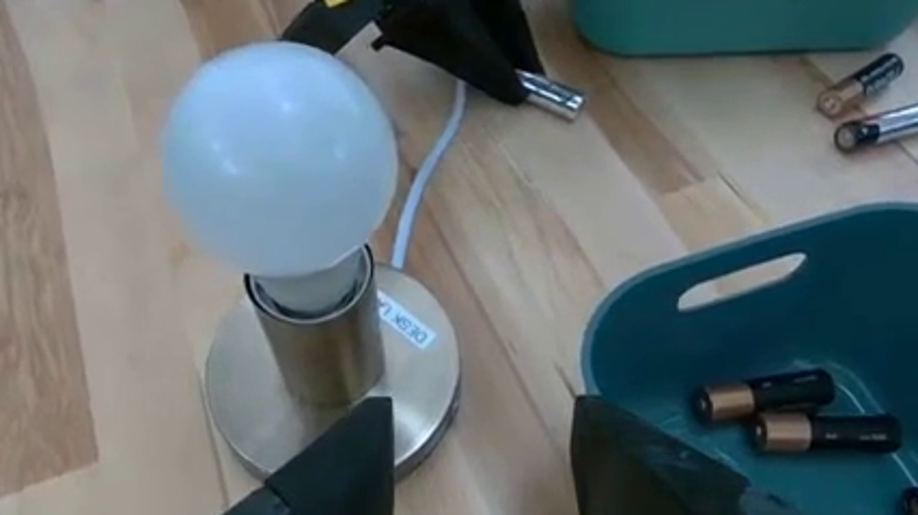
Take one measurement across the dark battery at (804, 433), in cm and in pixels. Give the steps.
Actual span ≈ 5.2 cm
Edges: (753, 433), (899, 433)
Span in pixels = 899 - 753 = 146 px
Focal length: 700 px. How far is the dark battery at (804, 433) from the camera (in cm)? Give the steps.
Depth = focal length * actual span / span in pixels = 700 * 5.2 / 146 = 24.9 cm
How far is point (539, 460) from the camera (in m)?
0.261
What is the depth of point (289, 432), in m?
0.252
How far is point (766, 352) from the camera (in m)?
0.264
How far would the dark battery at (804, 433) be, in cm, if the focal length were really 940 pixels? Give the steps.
Depth = focal length * actual span / span in pixels = 940 * 5.2 / 146 = 33.5 cm
